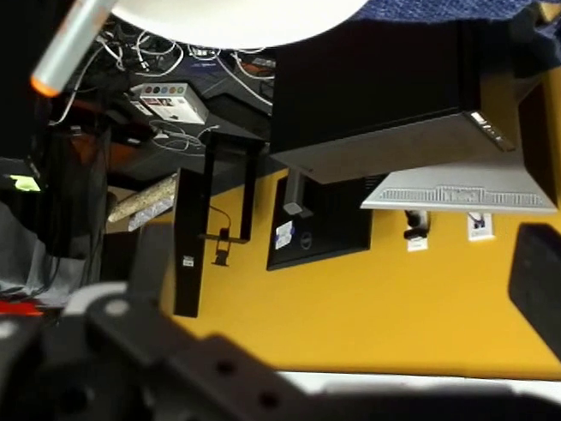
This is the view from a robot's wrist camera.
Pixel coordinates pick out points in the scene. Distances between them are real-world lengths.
Prompt: What is the direct line distance between the spot at (21, 82) and the spot at (350, 59)?
Response: 0.75 meters

Prompt: What is the direct line distance between the spot at (98, 336) and the spot at (444, 254)?
Response: 1.80 meters

Prompt: What is the direct line distance between the spot at (298, 291) and the spot at (496, 83)?
Response: 1.20 meters

Prompt: The spot at (298, 291) is how far from the camera?
Response: 2.28 meters

Prompt: I'm checking: the spot at (21, 82) further than 1 meter from the camera? Reply YES or NO.
Response: YES

Prompt: Compared with the spot at (350, 59), is the spot at (98, 336) closer to the camera? Reply YES or NO.
Response: YES

Prompt: Is the spot at (385, 362) less than 4.4 meters away from where the picture was taken? Reply YES or NO.
Response: YES

